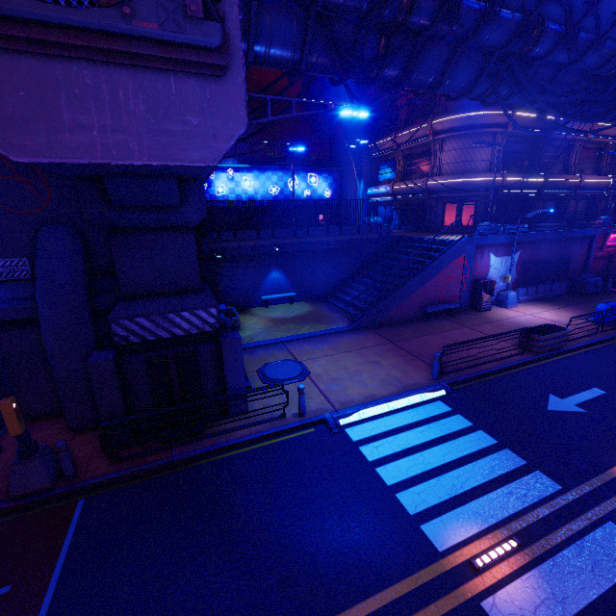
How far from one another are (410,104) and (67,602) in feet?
121

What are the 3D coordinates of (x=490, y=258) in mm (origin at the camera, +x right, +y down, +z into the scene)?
(11770, -3199, 19875)

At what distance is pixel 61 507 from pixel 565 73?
70.3 feet

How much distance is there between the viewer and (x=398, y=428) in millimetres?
9516

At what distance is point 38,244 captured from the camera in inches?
356

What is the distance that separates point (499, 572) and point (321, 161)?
93.2 feet

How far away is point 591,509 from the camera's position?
269 inches

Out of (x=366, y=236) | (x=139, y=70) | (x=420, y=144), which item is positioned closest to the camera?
(x=139, y=70)

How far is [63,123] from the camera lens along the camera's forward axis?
503 cm

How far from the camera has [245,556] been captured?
6062 millimetres

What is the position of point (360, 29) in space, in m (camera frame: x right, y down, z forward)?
(1.44, -7.65, 8.45)

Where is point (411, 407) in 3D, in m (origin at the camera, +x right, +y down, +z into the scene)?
(3.54, 3.40, 10.52)

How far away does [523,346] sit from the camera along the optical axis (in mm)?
13633

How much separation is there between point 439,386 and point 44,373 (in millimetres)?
13394

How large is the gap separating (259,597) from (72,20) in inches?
366

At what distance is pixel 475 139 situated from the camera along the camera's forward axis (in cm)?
2480

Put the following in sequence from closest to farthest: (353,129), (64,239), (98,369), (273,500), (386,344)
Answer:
(273,500) < (98,369) < (64,239) < (386,344) < (353,129)

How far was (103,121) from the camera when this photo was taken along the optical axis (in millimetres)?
5211

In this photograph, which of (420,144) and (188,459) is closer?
(188,459)

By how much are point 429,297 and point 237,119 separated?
51.1ft

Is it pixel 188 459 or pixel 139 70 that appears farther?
pixel 188 459

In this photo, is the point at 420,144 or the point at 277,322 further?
the point at 420,144

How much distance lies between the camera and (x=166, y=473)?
8.09 meters
